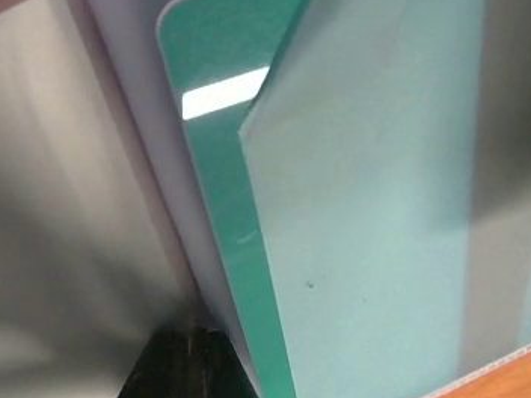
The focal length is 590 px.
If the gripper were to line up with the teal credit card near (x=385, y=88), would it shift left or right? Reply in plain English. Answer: Aligning the TCP with the teal credit card near (x=385, y=88) requires a shift to the right.
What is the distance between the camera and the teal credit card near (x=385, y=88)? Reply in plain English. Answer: The camera depth at the teal credit card near (x=385, y=88) is 6.6 cm.
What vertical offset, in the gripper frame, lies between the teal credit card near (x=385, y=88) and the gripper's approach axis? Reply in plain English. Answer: To bring the jaws onto the teal credit card near (x=385, y=88) vertically in the wrist view, the gripper should travel 5.0 cm up.
